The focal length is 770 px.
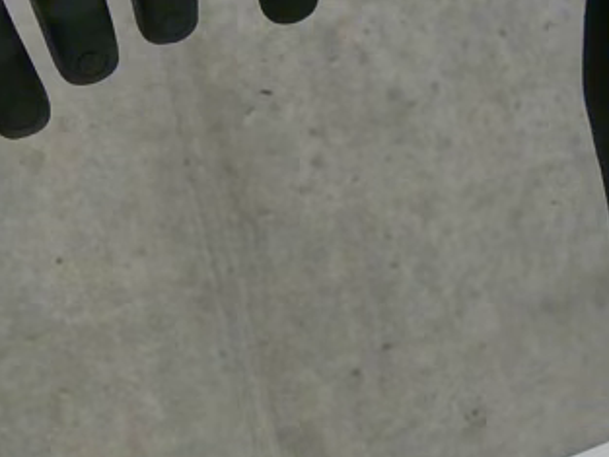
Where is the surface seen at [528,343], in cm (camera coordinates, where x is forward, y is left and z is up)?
(78.0, -23.0, -11.9)

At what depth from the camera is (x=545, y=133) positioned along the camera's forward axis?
0.806 metres

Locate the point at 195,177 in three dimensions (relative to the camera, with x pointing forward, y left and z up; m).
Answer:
(0.682, 0.097, 0.044)

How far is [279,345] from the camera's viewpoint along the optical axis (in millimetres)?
695

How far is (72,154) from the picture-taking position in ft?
2.132

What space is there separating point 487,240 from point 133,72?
0.378m

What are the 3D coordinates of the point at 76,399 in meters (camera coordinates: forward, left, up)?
(0.633, 0.192, -0.144)

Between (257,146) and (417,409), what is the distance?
29.4cm

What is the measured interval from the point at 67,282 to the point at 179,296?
0.315 ft

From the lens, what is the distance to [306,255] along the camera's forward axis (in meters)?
0.711

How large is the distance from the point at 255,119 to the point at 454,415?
1.134 feet

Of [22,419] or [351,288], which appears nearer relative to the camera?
[22,419]

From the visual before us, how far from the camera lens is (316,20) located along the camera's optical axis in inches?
28.83

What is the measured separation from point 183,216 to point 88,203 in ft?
0.269

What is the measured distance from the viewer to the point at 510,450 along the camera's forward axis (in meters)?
0.764

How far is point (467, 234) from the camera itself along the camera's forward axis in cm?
76.7

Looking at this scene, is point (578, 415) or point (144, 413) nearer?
point (144, 413)

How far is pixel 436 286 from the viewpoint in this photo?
752 mm

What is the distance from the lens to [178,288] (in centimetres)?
66.9

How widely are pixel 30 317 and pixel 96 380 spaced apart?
75 mm

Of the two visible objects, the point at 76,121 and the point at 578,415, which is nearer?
the point at 76,121
